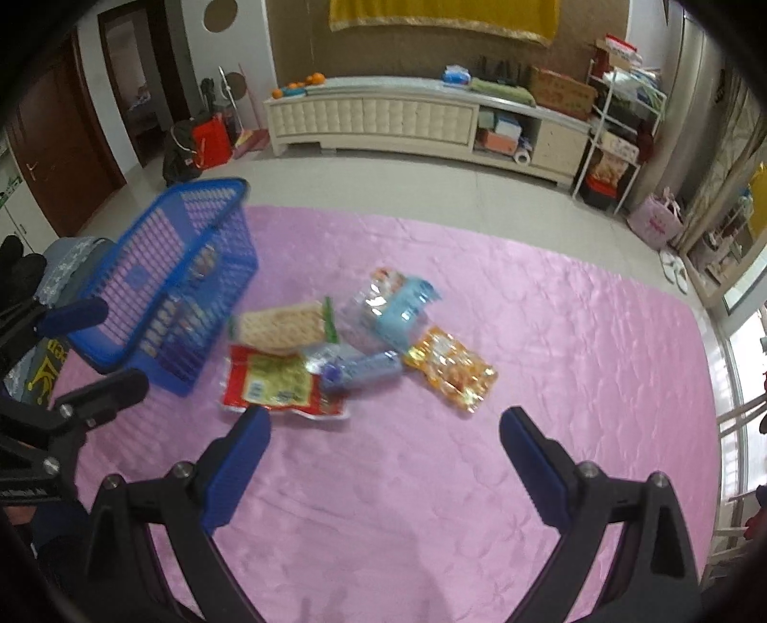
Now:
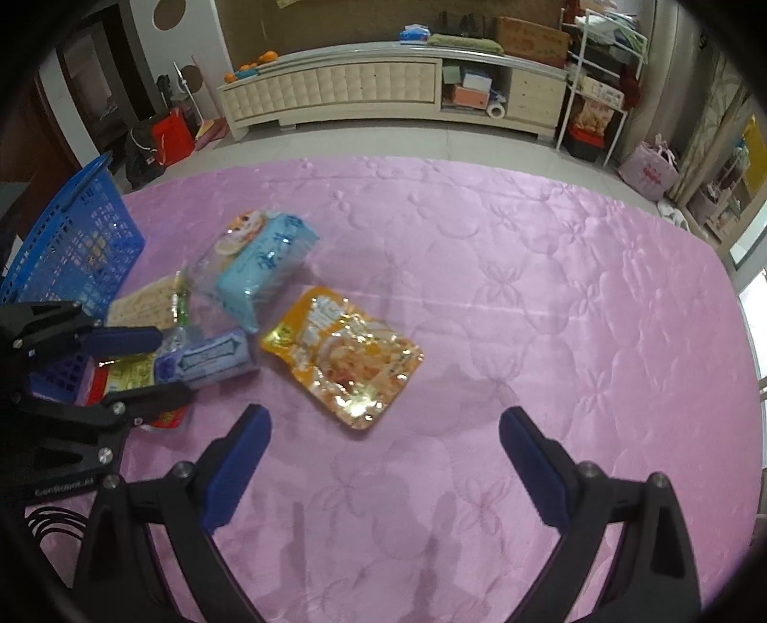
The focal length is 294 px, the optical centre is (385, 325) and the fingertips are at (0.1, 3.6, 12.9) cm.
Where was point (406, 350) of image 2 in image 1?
[488, 370]
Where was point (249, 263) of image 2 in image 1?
[401, 309]
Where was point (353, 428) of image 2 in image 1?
[462, 413]
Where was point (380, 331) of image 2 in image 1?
[474, 358]
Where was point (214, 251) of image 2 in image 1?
[364, 294]
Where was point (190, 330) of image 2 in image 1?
[341, 346]
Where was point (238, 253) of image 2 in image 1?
[389, 300]
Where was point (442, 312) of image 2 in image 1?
[507, 350]
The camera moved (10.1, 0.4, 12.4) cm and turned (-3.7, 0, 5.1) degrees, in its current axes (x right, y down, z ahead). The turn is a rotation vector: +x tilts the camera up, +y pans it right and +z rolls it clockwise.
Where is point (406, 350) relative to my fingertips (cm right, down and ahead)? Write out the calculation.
Match in image 1: (488, 370)
Lens distortion: too large to triangulate
Depth by eye: about 17.5 cm
Right of the camera = (x - centre x) * depth / focal length = (406 - 385) * 17.5 / 294 = 1.2 cm
Down from the camera = (y - centre y) * depth / focal length = (350 - 325) * 17.5 / 294 = 1.5 cm
From the fingertips = (right, down, depth) - fingertips = (1.2, 1.5, 17.5) - (0.1, 3.6, 12.9) = (1.1, -2.1, 4.6) cm
Would closing now pinch that exact spot? no
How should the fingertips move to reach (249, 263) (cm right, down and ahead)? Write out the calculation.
Match in image 1: (401, 309)
Lens distortion: too large to triangulate
Depth by eye: about 17.3 cm
Right of the camera: about -8.8 cm
Down from the camera: about -4.0 cm
From the fingertips = (right, down, depth) - fingertips = (-8.8, -4.0, 17.3) - (0.1, 3.6, 12.9) = (-8.9, -7.6, 4.4) cm
Would closing now pinch that exact spot? no
